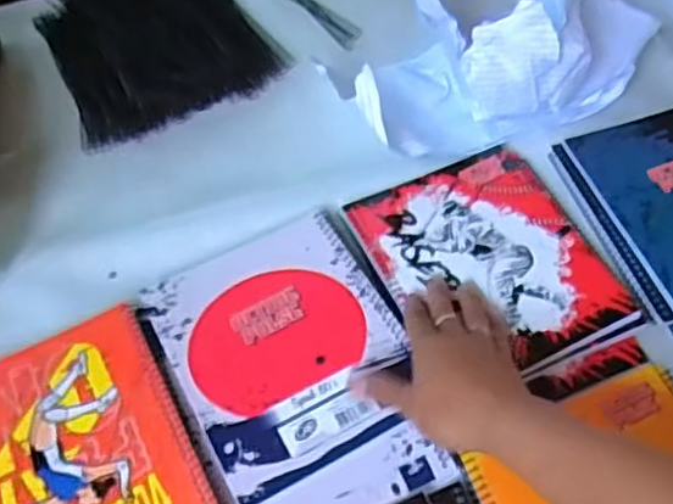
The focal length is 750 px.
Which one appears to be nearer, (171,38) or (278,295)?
(278,295)

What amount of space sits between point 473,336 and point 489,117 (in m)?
0.246

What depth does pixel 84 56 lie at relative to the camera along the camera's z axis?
2.437 ft

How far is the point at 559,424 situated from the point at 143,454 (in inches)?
10.54

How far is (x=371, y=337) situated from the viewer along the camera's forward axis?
0.527 metres

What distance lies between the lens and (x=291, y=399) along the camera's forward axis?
1.661ft

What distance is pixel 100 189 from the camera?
2.231 feet

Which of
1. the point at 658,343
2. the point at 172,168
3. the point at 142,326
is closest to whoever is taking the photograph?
the point at 658,343

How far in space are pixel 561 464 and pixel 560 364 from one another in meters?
0.157

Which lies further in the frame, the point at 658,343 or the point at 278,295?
the point at 278,295

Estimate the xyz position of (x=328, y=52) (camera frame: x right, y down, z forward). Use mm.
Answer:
(-1, -194, 761)

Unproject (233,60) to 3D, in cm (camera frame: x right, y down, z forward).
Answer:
(-8.7, -17.4, 72.4)

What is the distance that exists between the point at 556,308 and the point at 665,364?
8.6 centimetres

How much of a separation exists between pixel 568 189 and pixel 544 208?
0.141 ft

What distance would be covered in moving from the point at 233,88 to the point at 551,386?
1.360 ft

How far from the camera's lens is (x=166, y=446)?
496 millimetres

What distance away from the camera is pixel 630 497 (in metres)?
0.322

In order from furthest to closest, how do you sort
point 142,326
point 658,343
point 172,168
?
1. point 172,168
2. point 142,326
3. point 658,343

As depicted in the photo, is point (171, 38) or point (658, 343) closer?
point (658, 343)

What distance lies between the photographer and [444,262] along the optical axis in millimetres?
560

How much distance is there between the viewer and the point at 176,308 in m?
0.568

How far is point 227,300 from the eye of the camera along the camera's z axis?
0.569 m

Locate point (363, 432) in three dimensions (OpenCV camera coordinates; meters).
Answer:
(0.020, 0.117, 0.484)
